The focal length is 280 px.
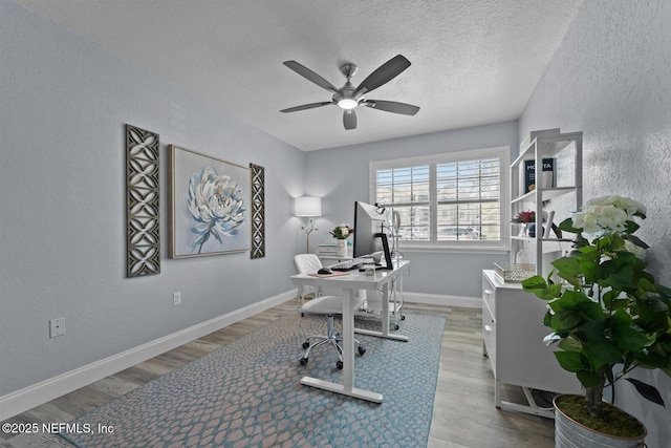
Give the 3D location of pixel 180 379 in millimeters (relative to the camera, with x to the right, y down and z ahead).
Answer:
(-1176, 1180, 2129)

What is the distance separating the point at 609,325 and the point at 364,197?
3.78 meters

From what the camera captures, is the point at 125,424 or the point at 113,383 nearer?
the point at 125,424

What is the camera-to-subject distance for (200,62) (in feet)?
7.76

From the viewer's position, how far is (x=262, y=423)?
163 cm

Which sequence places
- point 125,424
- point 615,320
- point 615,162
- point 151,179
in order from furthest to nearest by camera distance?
point 151,179, point 125,424, point 615,162, point 615,320

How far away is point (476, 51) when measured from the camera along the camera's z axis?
2232 mm

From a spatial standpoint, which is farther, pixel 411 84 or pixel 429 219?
pixel 429 219

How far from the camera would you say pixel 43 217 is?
6.12ft

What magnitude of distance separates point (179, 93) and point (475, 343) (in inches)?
149

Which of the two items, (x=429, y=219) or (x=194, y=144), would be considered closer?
(x=194, y=144)

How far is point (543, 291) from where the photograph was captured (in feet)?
3.66

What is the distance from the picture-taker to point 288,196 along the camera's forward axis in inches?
181

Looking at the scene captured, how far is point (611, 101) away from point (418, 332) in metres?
2.42

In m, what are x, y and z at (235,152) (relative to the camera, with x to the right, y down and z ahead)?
(-1.25, -0.89, 3.48)

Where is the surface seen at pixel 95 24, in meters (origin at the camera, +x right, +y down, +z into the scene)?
(-1.66, -1.38, 1.94)

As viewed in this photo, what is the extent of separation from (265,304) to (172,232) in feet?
5.67

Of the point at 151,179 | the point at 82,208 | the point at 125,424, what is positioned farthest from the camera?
the point at 151,179

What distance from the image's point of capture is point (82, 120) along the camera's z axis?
2061 millimetres

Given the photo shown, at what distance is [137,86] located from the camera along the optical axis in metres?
2.42

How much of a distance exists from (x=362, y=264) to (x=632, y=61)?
1966 millimetres

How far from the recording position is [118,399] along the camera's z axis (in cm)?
188

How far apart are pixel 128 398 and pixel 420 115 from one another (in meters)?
3.86
